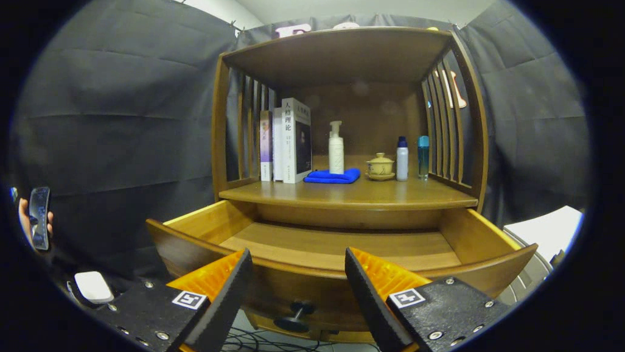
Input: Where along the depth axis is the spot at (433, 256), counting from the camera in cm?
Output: 29 cm
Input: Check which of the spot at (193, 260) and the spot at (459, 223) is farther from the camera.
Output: the spot at (459, 223)
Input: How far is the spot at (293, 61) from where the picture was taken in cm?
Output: 43 cm
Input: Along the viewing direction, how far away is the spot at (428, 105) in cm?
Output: 51 cm
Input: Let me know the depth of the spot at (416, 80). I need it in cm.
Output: 51 cm
